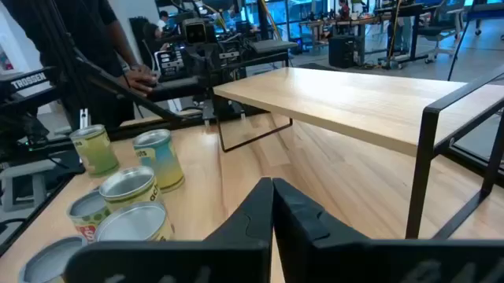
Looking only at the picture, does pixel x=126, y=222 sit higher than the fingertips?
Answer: No
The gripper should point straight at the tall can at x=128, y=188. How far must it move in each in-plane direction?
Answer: 15.8 centimetres left; 10.4 centimetres down
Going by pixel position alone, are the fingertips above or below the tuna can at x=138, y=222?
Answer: Above
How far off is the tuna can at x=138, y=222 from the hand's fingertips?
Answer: About 18.4 centimetres
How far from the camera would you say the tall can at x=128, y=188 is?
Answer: About 31.0 centimetres
